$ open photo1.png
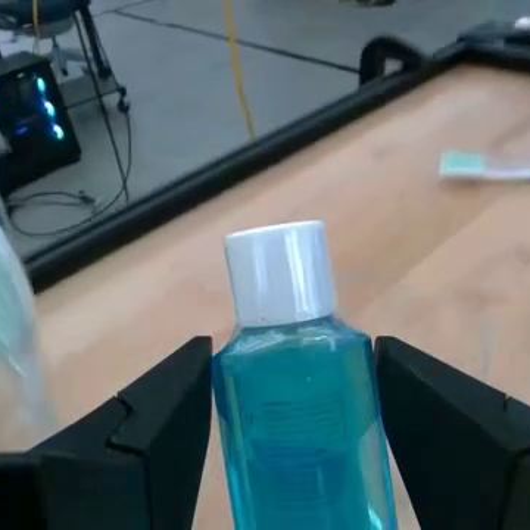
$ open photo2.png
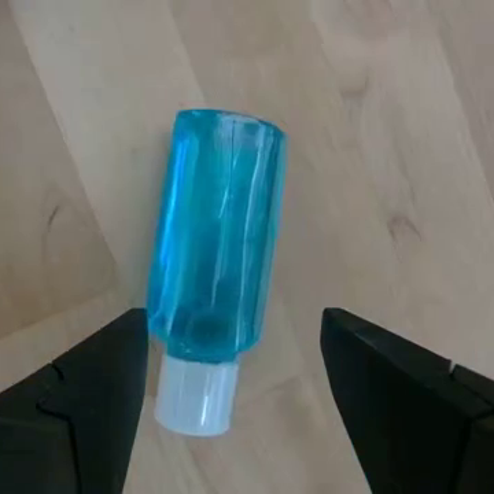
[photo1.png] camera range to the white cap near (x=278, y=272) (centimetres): 9.9
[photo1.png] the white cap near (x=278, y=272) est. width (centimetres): 2.2
